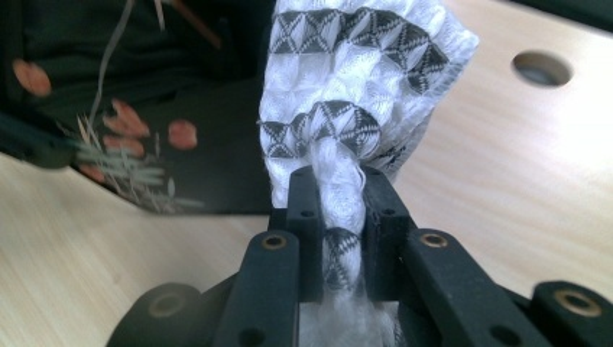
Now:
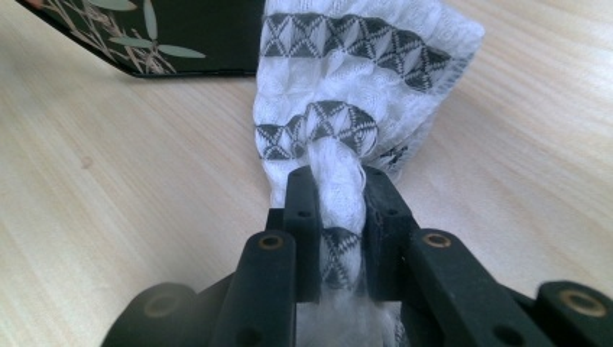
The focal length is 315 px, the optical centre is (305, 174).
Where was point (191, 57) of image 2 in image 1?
[195, 205]
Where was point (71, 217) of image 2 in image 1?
[104, 321]
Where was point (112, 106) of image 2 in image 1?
[135, 234]
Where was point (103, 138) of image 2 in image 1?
[129, 259]
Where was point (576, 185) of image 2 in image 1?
hidden
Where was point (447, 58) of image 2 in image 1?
moved
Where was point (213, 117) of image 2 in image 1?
[208, 244]
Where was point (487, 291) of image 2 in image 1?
on the gripper
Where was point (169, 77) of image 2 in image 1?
[178, 214]
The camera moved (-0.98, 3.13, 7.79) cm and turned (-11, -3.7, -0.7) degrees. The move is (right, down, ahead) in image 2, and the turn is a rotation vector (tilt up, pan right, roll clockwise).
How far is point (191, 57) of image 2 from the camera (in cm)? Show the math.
Match in image 1: (195, 205)
Lens distortion: small
Without the rotation = (195, 205) rotated by (11, 3.7, 0.7) degrees = (217, 143)
Disparity in y = 143 - 57 = 86 px
Pixels from centre = 143 - 174 = -31 px
Depth = (focal length × move down - pixels from centre × move ahead) / disparity = (315 × 3.13 - (-31) × 7.79) / 86 = (985.95 - (-241.49)) / 86 = 1227.44 / 86 = 14.3 cm
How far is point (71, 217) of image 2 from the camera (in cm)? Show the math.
Match in image 1: (104, 321)
Lens distortion: small
Without the rotation = (104, 321) rotated by (11, 3.7, 0.7) degrees = (142, 247)
Disparity in x = 142 - 71 = 71 px
Pixels from centre = 142 - 305 = -163 px
Depth = (focal length × move right - pixels from centre × move ahead) / disparity = (315 × (-0.98) - (-163) × 7.79) / 71 = (-308.7 - (-1269.77)) / 71 = 961.07 / 71 = 13.5 cm
